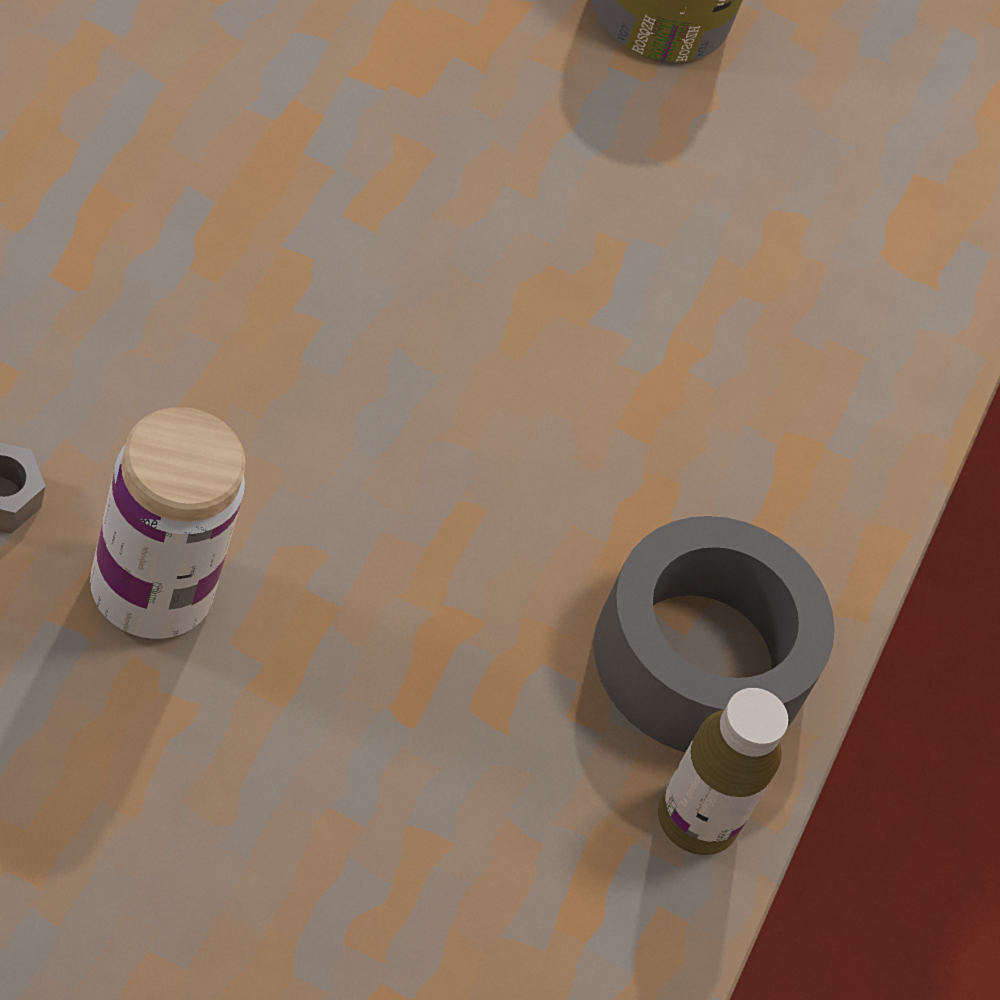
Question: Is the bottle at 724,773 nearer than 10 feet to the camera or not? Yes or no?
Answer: Yes.

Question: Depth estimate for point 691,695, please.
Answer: ~5.4 feet.

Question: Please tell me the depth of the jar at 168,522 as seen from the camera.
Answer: ~5.2 feet.

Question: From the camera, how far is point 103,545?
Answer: ~5.3 feet.

